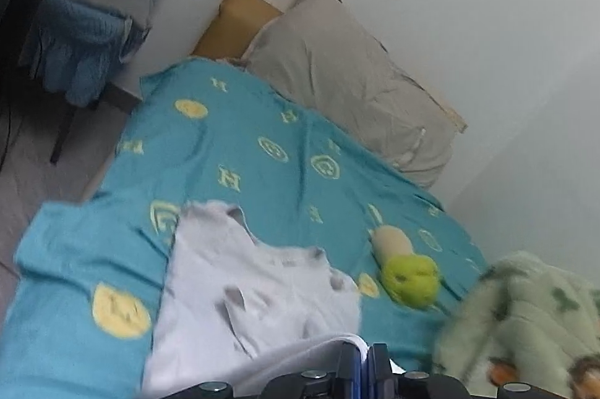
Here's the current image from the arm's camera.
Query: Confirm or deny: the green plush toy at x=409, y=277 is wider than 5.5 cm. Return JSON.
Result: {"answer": true}
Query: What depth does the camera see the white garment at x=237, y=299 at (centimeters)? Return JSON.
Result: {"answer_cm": 52.2}
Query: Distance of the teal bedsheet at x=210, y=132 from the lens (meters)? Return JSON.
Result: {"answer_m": 0.837}
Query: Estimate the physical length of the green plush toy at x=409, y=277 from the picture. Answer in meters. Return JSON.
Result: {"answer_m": 0.178}
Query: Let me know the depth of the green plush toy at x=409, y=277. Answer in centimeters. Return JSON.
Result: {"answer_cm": 87.0}
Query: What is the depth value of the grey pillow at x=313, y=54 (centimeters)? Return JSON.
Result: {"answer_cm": 120.6}
